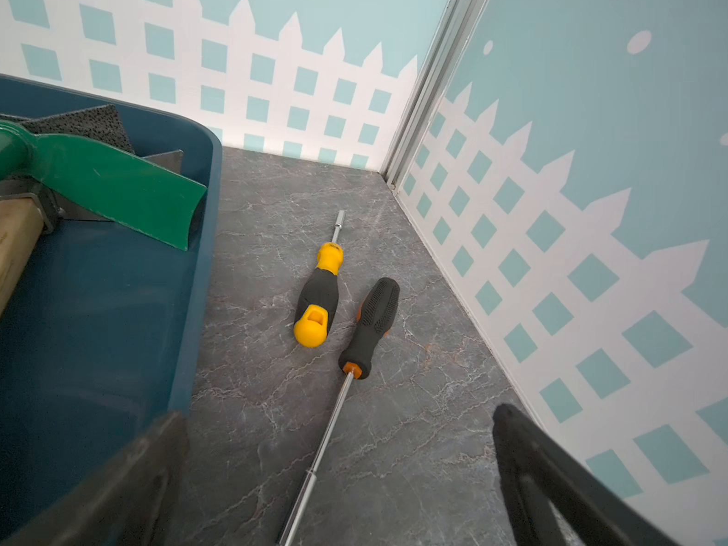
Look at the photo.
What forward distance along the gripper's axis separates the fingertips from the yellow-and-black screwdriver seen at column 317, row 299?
14.2 cm.
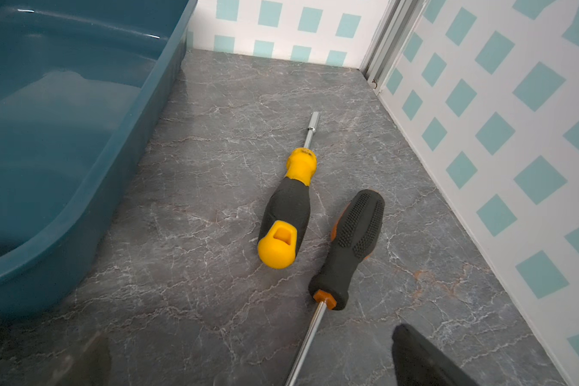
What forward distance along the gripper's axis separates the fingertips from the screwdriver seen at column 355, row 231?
10.8 cm.
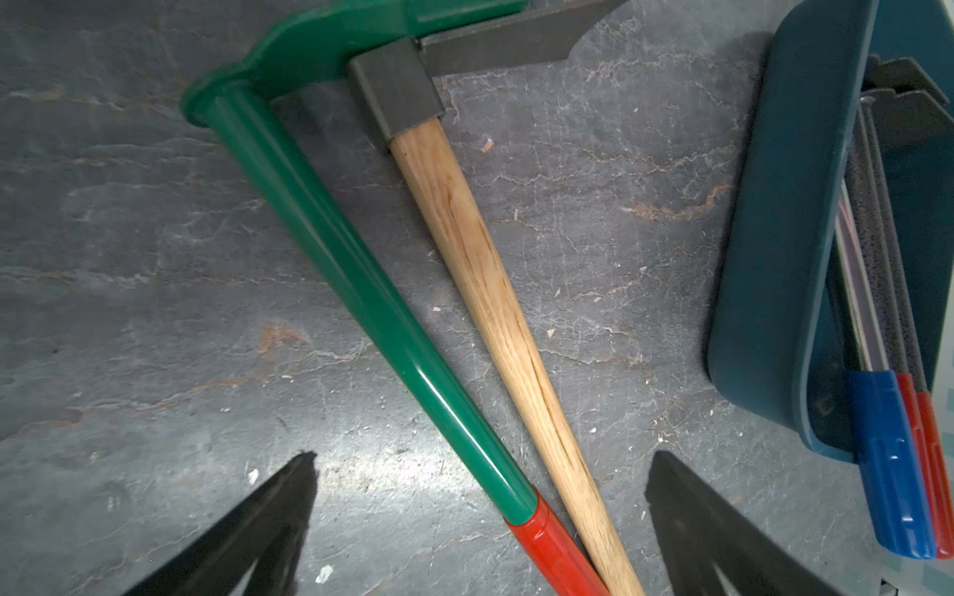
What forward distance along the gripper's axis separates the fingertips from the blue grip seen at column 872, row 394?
11.2 cm.
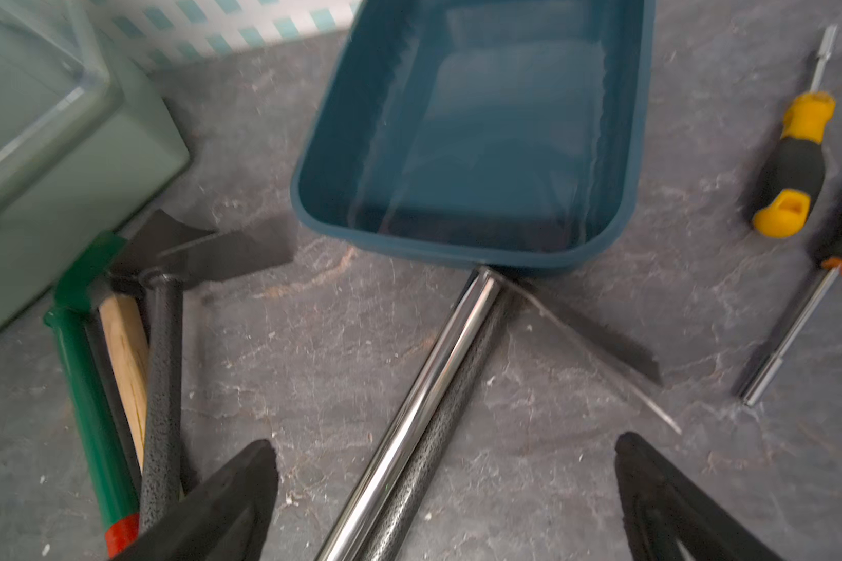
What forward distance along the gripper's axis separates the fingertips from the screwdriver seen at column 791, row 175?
17.0 cm.
